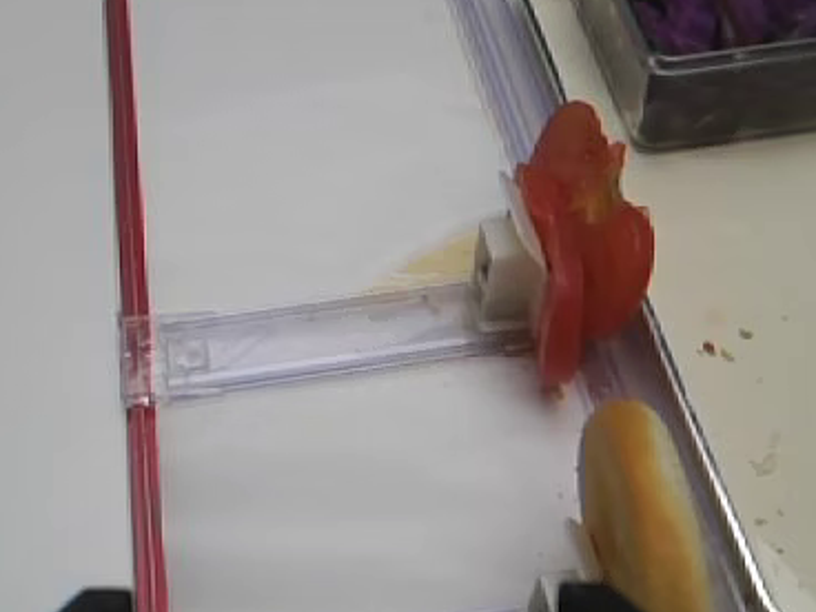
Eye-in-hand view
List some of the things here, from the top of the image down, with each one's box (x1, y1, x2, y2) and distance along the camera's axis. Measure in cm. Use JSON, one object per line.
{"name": "red tomato slice", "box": [530, 102, 625, 206], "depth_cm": 39.3}
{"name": "red tomato slice", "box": [581, 204, 654, 339], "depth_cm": 35.8}
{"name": "red tomato slice", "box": [534, 220, 585, 392], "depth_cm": 35.7}

